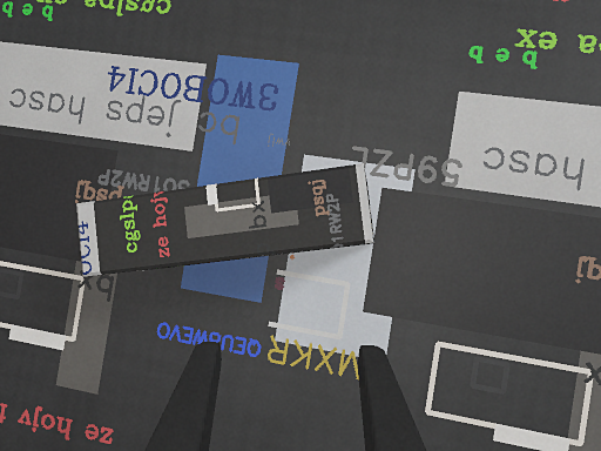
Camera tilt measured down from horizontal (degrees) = 81
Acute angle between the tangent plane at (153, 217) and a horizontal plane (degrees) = 0
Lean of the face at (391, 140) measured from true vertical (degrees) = 90
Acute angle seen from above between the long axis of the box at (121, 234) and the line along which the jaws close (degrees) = 8
